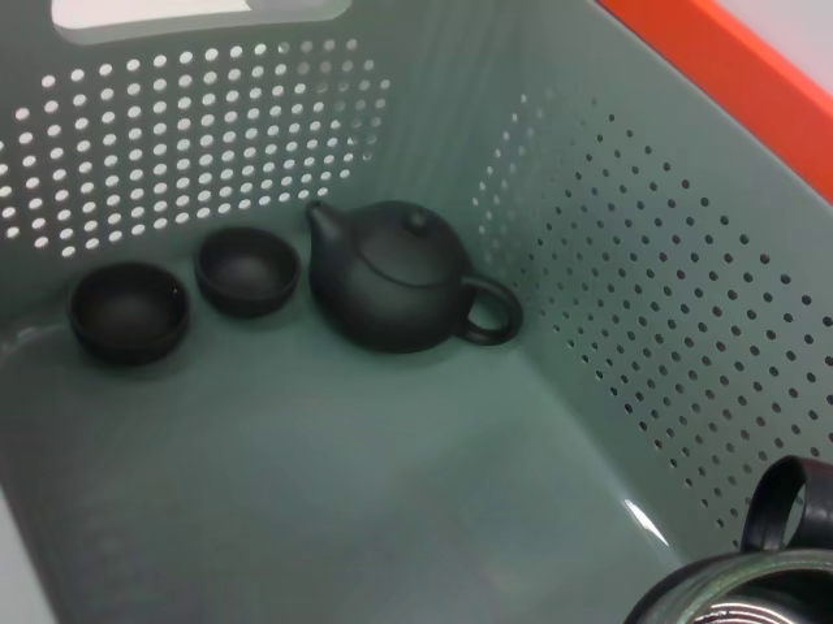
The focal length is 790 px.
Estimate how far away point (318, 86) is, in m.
0.341
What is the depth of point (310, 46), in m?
0.323
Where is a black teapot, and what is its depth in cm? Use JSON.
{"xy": [397, 293], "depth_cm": 36.3}
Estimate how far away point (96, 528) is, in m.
0.301
